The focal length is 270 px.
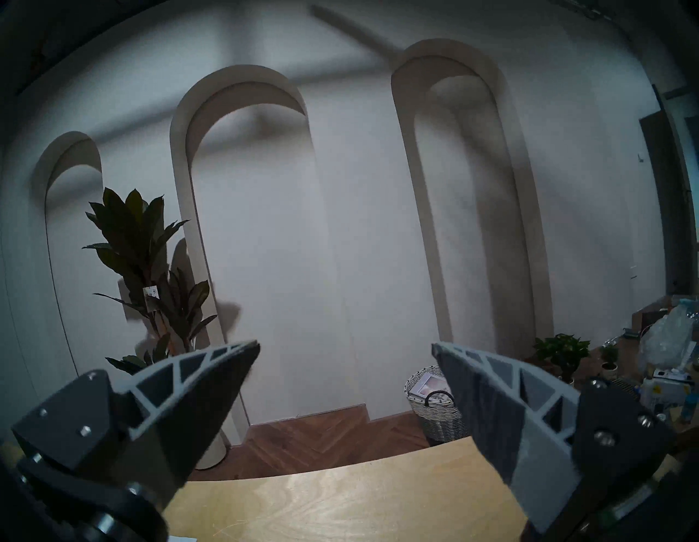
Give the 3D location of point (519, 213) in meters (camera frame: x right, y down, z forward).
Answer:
(1.185, -0.390, 1.707)

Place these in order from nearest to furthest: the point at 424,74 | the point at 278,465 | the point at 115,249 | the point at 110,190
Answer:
the point at 110,190 → the point at 115,249 → the point at 278,465 → the point at 424,74

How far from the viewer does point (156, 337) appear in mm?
1417

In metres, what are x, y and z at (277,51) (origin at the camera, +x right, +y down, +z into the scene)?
(-0.400, -1.276, 1.377)

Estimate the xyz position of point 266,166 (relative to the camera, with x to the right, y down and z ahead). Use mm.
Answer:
(-489, -639, 1596)

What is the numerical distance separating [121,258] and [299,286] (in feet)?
3.132

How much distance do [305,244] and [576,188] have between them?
5.940ft

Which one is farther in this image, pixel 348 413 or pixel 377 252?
pixel 348 413

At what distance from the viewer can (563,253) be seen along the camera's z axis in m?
1.530

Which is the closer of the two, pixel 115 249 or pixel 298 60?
pixel 115 249

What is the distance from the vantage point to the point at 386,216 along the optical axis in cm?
146.2

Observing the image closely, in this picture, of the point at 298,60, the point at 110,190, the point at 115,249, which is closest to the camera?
the point at 110,190

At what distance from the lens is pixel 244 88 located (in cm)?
155.8

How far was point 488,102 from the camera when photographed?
1653mm

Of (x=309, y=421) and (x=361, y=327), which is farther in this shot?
(x=309, y=421)

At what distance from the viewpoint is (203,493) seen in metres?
0.289

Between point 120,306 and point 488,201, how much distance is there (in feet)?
8.306

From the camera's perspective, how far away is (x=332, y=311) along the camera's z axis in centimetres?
166.7

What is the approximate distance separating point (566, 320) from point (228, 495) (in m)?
2.044

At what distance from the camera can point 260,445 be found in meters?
1.456

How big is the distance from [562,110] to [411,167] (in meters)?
1.152

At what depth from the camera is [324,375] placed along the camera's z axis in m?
1.689

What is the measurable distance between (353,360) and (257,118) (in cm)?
164.8
